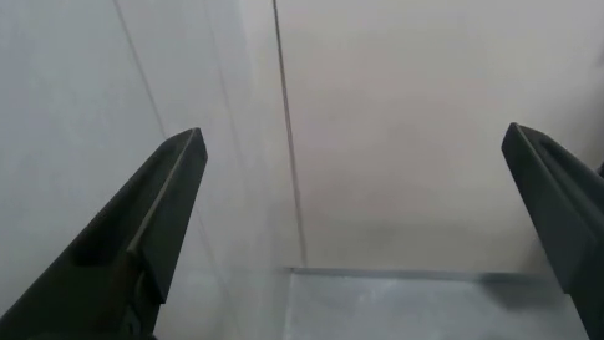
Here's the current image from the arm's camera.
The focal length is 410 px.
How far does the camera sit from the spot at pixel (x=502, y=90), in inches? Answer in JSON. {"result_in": 16.6}
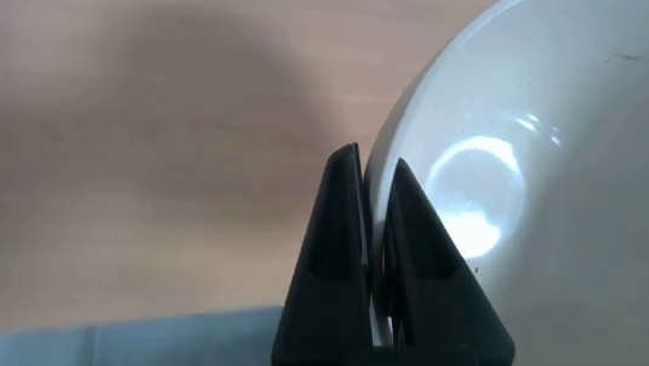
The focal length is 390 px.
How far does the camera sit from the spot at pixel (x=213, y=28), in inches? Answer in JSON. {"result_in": 10.9}
